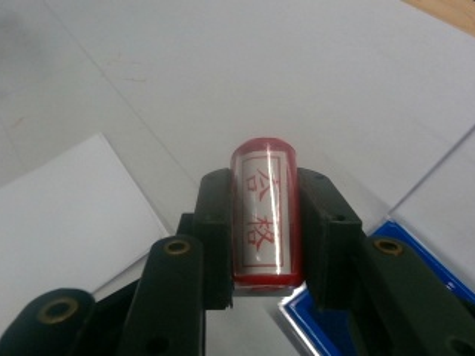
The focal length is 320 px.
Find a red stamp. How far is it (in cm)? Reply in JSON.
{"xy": [266, 215], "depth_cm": 9.1}
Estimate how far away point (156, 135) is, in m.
0.25
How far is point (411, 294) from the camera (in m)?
0.06
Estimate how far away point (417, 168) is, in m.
0.23
